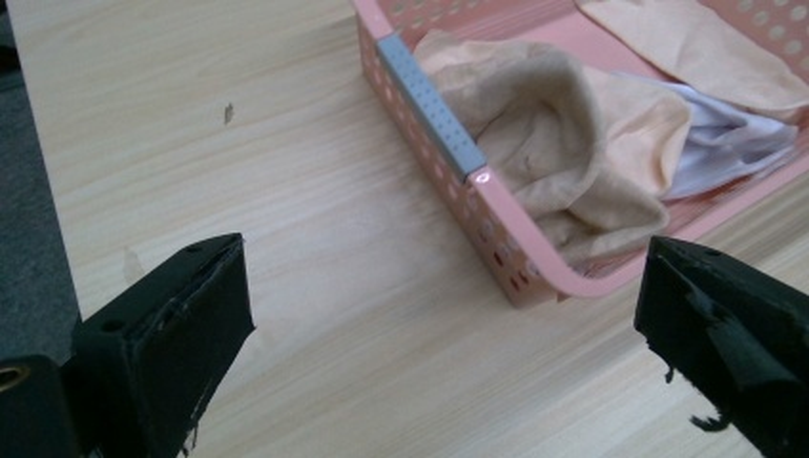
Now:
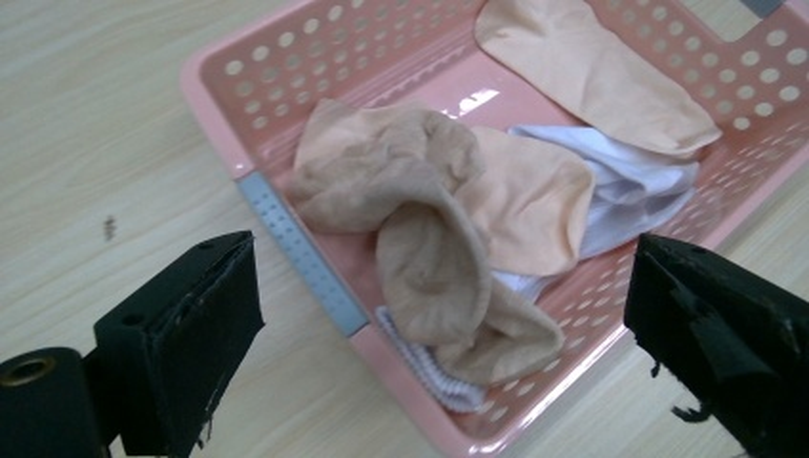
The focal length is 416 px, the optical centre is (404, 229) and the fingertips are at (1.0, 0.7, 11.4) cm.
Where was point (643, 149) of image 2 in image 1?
[740, 106]
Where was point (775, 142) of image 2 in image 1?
out of view
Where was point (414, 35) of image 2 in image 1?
out of view
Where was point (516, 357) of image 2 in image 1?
[616, 236]
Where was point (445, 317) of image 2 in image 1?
[553, 184]
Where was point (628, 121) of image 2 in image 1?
[725, 81]
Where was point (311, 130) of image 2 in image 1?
[421, 52]
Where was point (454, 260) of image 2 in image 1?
[559, 149]
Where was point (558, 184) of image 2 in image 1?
[653, 120]
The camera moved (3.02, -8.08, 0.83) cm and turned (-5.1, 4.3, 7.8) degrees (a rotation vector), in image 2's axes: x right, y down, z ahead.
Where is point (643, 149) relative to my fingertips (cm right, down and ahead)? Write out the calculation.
In image 1: (740, 106)
Lens distortion: small
With the camera's turn undone = (740, 106) rotated by (5.1, -4.3, -7.8) degrees = (680, 30)
Parallax in y = 30 − 149 = -119 px
Pixels from centre = 30 − 229 = -199 px
Depth = (focal length × move down − pixels from centre × move ahead) ÷ parallax = (416 × (-8.08) − (-199) × 0.83) ÷ (-119) = (-3361.28 − (-165.17)) ÷ (-119) = -3196.11 ÷ (-119) = 26.9 cm
Right of the camera = (x − centre x) × depth ÷ focal length = (643 − 404) × 26.9 ÷ 416 = 15.5 cm
Down from the camera = (y − centre y) × depth ÷ focal length = (149 − 229) × 26.9 ÷ 416 = -5.2 cm
Offset = (right, down, depth) − fingertips = (15.5, -5.2, 26.9) − (1.0, 0.7, 11.4) = (14.5, -5.9, 15.5) cm
Would closing now pinch that exact spot? no
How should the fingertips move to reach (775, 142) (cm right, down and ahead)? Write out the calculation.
In image 1: out of view, so can't triangulate
Depth by eye ≈ 23.6 cm
Right of the camera ≈ 21.3 cm
Down from the camera ≈ -5.0 cm
Offset = (right, down, depth) − fingertips = (21.3, -5.0, 23.6) − (1.0, 0.7, 11.4) = (20.3, -5.7, 12.2) cm
Would closing now pinch that exact spot? no
